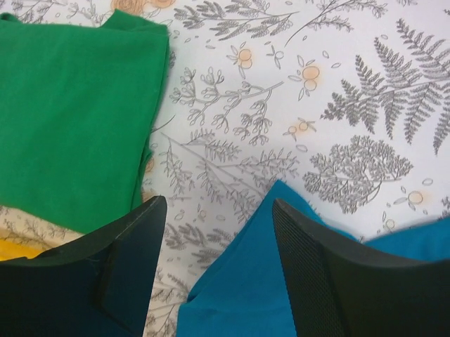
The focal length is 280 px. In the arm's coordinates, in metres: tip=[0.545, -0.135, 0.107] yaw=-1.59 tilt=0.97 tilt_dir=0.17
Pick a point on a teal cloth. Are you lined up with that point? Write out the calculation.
Teal cloth: at (240, 298)
Where the gripper would land if it went straight down: (244, 199)
Offset right in the image ≈ -0.003 m
Offset up in the image ≈ -0.083 m
Image right, in the arm's axes = (cos(yaw), sin(yaw)) = (cos(-1.59), sin(-1.59)) = (-0.019, -1.000)
Image up, in the arm's axes = (-sin(yaw), cos(yaw)) = (1.000, -0.019)
Move = offset right * image right + offset up * image up = -0.003 * (-0.019, -1.000) + (-0.083) * (1.000, -0.019) = (-0.083, 0.005) m
Goal = tip + move = (0.545, -0.135) + (-0.083, 0.005) = (0.462, -0.130) m
Distance to move = sqrt((-0.083)^2 + 0.005^2) = 0.083 m
Lined up (within 0.02 m)? 0.083 >= 0.02, so no
